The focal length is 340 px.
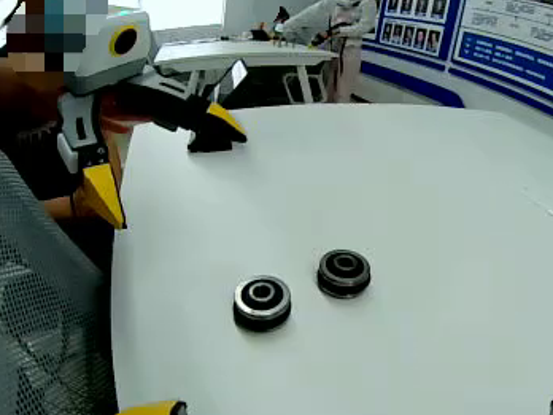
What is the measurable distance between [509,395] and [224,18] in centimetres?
432.5

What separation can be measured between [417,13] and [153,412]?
3406 millimetres

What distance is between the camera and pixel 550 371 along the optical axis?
0.17 metres

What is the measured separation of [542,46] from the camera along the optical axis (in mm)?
1556

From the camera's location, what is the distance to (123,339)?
22.2 cm

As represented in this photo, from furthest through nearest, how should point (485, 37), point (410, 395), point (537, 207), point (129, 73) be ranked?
point (485, 37), point (537, 207), point (129, 73), point (410, 395)

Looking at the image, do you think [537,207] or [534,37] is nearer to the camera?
[537,207]

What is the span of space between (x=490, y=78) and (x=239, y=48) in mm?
1842

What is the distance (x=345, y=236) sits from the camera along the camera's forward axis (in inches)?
13.01

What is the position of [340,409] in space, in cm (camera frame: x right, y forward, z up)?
(3.3, 17.5, -12.2)

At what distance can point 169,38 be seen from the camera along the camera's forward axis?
141.90 inches

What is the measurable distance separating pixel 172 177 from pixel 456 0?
2.87 metres

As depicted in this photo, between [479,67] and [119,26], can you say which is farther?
[479,67]

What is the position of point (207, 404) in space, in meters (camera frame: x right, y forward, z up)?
(-0.050, 0.181, -0.117)

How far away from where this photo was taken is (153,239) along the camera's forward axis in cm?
32.7

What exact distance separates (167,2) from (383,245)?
4208 millimetres

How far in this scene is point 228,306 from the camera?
0.25 metres

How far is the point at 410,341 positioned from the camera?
0.22 metres

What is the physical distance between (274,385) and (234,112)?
0.61 metres

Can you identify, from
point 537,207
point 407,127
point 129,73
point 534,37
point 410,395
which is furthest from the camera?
point 534,37

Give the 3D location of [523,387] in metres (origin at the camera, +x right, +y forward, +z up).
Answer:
(0.170, 0.166, -0.129)

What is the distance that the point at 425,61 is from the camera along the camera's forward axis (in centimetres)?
267.2

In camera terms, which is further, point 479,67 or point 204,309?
point 479,67
